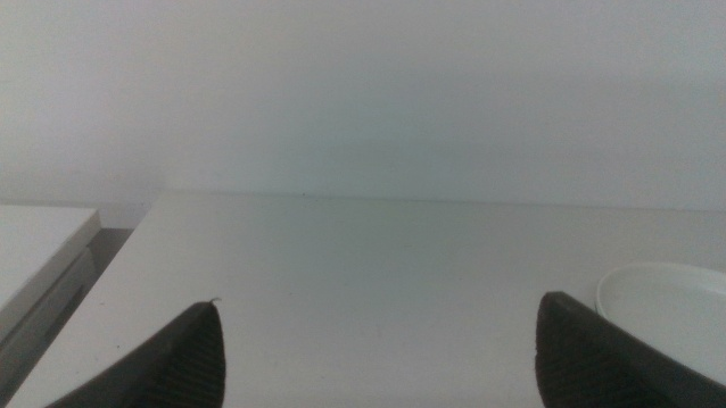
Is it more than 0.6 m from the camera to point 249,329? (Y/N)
N
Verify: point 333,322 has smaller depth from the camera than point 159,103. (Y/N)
Y
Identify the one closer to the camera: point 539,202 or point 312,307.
point 312,307
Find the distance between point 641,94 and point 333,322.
0.474 m
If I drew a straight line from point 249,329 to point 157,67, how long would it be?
0.326 m
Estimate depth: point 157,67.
0.574 m
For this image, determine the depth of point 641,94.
0.632 m
